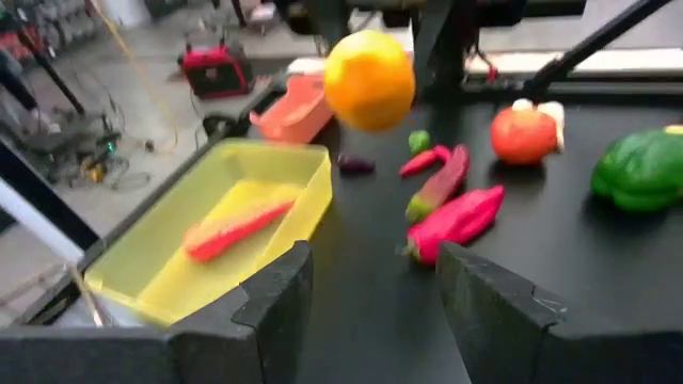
The orange fruit located at (368,65) is located 121 mm from the end effector's fingertips.
Distance from the claw tips to the bell pepper located at (636,177) is estimated at 357 mm.
Aligning the TCP with the carrot located at (205,245) requires a shift to the left.
In the gripper's forward direction, the gap from the tips to the carrot located at (205,245) measures 271 mm.
